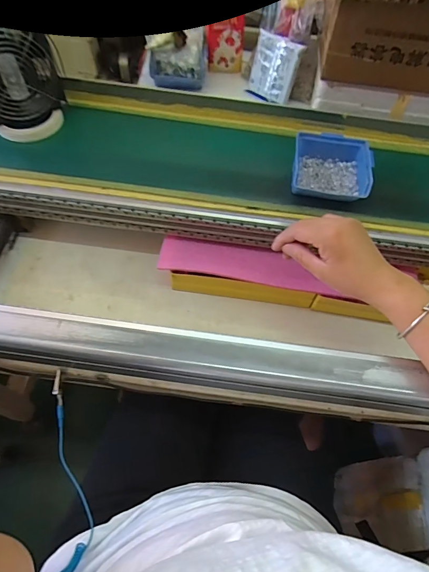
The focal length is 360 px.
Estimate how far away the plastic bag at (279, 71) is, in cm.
66.5
